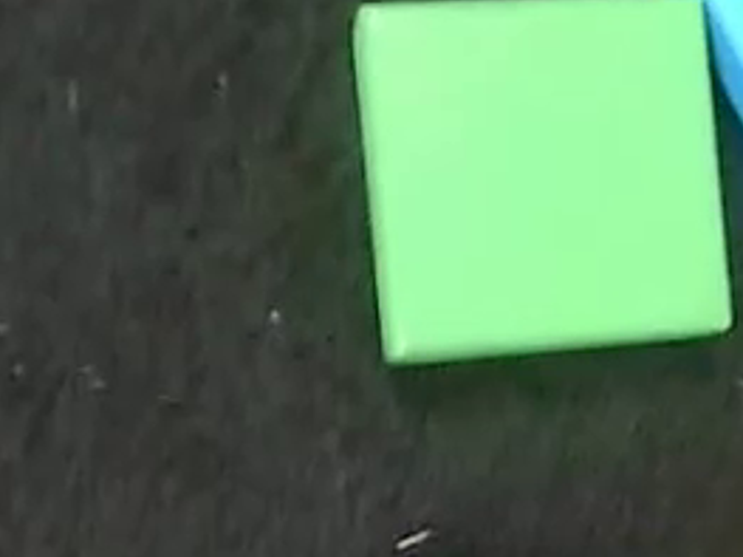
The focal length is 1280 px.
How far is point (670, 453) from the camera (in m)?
0.14
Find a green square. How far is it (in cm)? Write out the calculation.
Location: (538, 131)
Edge pixels: (369, 186), (715, 153)
Apparent span = √((715 - 369)² + (186 - 153)²) = 348 px
True span ≈ 3.7 cm
Distance from the camera = focal length · true span / apparent span = 1280 · 3.7 / 348 = 13.6 cm
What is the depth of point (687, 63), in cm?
13.5
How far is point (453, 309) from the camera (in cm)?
13.2
